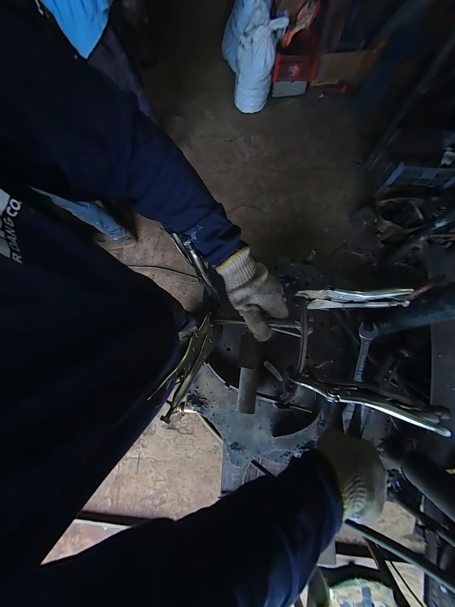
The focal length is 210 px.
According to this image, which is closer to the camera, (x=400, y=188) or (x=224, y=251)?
(x=224, y=251)

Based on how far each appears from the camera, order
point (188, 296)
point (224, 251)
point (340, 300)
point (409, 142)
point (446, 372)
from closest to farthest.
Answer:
1. point (224, 251)
2. point (340, 300)
3. point (446, 372)
4. point (188, 296)
5. point (409, 142)

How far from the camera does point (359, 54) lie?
5.439 ft

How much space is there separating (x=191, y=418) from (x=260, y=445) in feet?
2.925

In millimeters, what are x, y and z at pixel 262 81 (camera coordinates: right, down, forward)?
(270, -1695, 1627)

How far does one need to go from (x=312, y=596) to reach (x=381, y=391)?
796 millimetres

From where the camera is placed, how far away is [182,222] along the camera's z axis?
293 mm

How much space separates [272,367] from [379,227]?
4.771ft

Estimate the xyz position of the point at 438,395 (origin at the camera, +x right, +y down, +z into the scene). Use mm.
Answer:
(390, 170, 394)

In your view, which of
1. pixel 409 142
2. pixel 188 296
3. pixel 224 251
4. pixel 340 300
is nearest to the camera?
pixel 224 251

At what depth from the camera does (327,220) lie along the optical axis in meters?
1.499

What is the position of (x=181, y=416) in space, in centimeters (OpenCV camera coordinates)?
(-25.5, 62.3, 117.4)

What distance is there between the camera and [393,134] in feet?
4.895

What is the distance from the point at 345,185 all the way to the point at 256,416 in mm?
1876

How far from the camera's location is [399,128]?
1487 mm

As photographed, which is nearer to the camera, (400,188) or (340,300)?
(340,300)

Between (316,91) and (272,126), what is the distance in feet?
1.907

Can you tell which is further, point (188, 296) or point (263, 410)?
point (188, 296)

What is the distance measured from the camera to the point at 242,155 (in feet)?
5.667

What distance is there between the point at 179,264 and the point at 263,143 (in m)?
1.197

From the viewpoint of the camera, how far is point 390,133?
1.517 metres

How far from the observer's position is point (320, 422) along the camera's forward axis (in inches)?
15.64

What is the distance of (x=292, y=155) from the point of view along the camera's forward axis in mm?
1700
